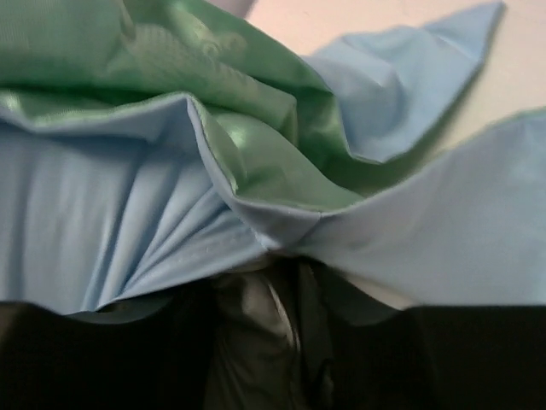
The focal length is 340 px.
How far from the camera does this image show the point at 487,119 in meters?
0.230

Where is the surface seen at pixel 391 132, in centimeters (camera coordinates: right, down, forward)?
(8.9, -5.8, 25.1)

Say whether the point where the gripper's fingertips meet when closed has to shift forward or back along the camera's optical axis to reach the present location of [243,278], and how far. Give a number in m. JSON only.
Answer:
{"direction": "back", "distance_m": 0.035}

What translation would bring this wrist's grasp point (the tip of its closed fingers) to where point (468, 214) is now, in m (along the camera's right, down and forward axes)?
(0.128, -0.014, 0.058)

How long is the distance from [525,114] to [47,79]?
264 millimetres

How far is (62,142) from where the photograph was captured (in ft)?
0.437

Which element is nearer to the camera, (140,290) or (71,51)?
(140,290)

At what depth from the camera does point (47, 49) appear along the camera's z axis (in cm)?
12.3

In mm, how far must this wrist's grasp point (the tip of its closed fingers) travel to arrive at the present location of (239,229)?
40

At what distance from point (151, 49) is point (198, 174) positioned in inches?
2.21

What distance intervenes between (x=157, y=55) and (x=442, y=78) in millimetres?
215

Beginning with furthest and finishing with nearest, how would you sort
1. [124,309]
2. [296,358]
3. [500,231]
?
1. [500,231]
2. [296,358]
3. [124,309]

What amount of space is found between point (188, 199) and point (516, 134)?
0.212m

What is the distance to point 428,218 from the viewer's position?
20.3 centimetres

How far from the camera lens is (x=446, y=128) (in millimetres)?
248

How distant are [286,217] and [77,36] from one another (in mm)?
104

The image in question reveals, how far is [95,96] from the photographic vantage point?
13.9cm

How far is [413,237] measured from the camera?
197 mm

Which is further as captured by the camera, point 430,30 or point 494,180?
point 430,30

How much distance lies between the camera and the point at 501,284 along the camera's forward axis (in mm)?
190

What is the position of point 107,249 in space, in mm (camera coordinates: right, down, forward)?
(-58, 14, 116)

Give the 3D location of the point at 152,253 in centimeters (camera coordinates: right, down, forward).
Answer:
(-3.9, 1.4, 10.8)

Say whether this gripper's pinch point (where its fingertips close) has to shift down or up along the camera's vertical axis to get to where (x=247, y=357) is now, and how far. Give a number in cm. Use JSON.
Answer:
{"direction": "down", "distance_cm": 3.1}

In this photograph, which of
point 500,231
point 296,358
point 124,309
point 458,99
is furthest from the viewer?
point 458,99

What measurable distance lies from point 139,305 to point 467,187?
0.683 ft

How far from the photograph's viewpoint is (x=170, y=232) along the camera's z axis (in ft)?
0.364

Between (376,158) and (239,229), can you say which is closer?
(239,229)
